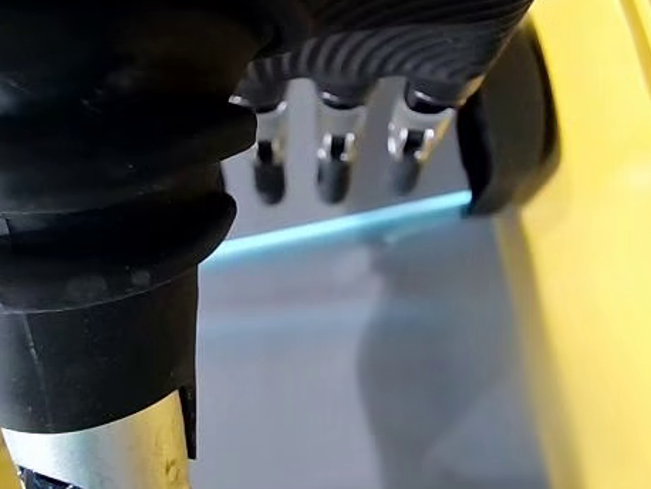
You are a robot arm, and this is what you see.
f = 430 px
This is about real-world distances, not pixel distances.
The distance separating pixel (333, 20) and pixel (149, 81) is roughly 3.1 centimetres.
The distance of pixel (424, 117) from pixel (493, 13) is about 6.7 centimetres.
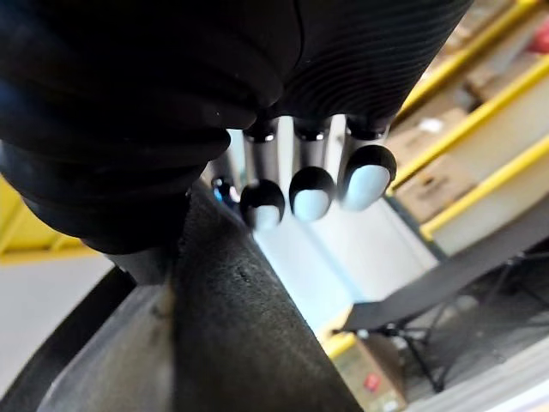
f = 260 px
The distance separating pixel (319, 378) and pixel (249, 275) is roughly 4.0 centimetres.
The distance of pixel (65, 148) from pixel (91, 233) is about 2.7 centimetres.
